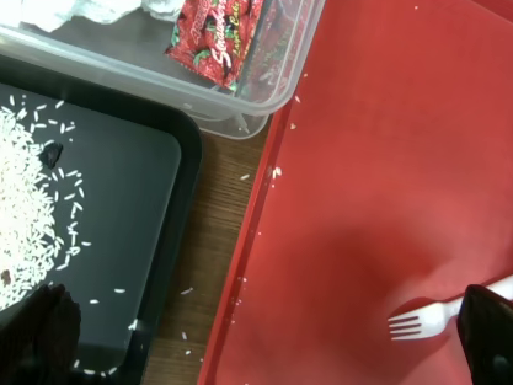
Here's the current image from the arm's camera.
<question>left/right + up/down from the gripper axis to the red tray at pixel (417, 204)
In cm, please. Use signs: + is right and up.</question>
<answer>[+12.3, -10.3]</answer>
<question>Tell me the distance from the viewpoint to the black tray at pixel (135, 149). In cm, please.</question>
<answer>26.7</answer>
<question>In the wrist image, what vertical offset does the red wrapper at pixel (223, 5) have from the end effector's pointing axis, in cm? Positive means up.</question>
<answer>+5.0</answer>
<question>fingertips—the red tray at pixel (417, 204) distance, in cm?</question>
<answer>26.7</answer>
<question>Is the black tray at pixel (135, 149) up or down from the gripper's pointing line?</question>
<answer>down</answer>
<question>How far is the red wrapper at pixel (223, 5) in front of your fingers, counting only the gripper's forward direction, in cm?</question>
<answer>22.3</answer>
